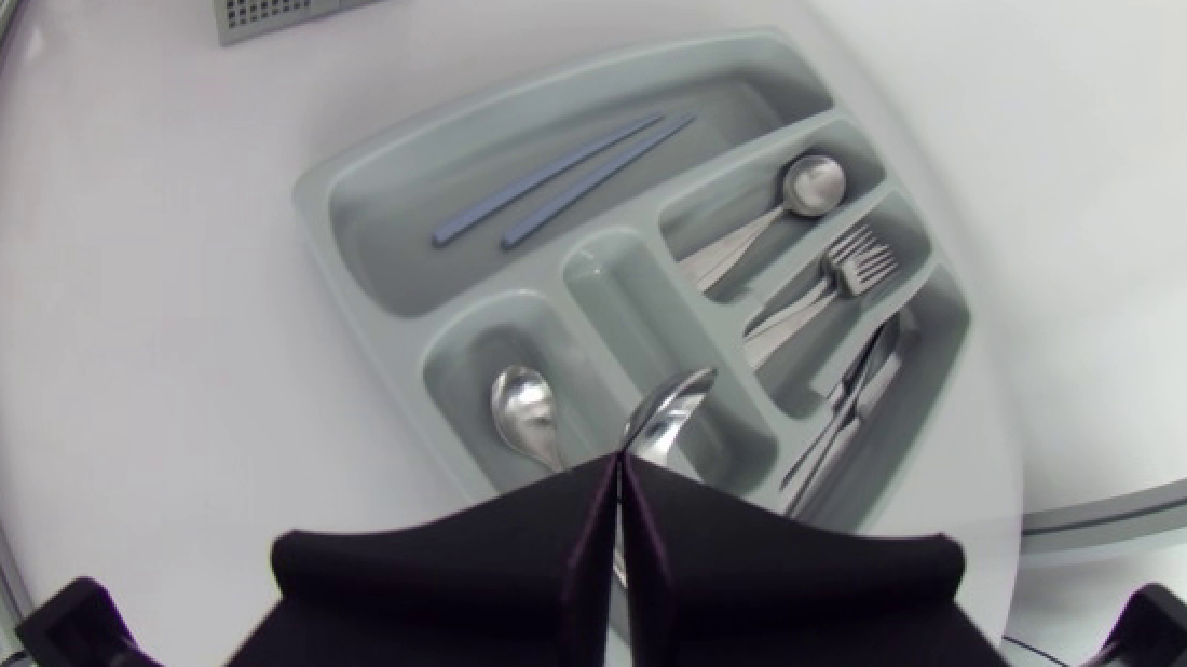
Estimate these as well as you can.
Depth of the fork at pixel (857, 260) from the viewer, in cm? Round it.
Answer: 33cm
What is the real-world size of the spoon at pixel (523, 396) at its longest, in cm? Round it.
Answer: 4cm
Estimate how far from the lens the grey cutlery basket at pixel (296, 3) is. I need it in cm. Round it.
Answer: 19cm
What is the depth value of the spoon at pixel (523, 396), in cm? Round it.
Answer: 20cm
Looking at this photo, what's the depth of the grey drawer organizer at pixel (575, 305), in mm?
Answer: 188mm
